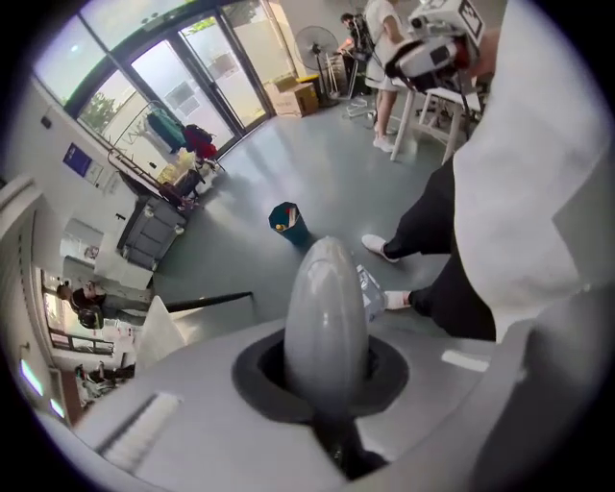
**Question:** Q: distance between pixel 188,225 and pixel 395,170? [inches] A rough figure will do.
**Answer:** 106in

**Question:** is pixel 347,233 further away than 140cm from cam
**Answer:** Nope

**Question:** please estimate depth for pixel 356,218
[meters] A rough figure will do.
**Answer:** 1.09m

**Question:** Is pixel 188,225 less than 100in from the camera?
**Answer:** Yep

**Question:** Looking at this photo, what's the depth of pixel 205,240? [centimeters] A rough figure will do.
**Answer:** 152cm

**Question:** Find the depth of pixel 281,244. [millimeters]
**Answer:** 1197mm

